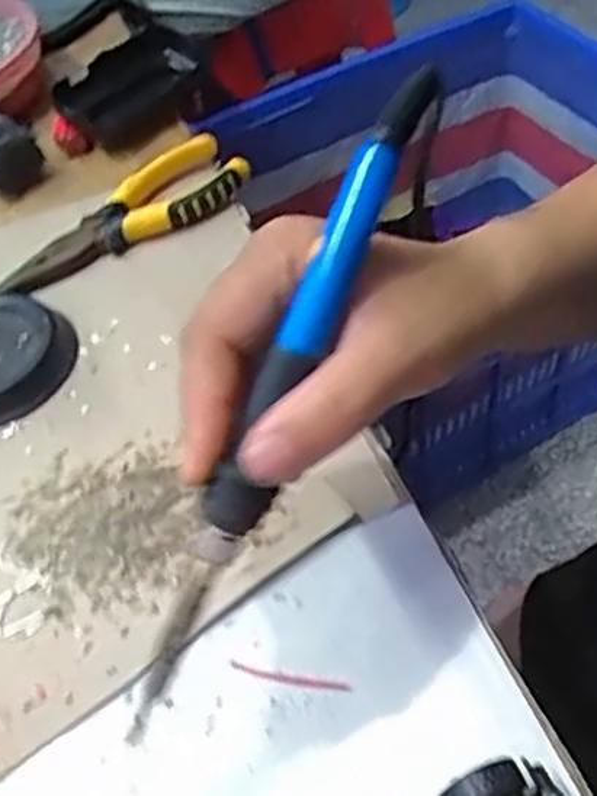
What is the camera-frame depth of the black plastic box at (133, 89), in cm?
52.0
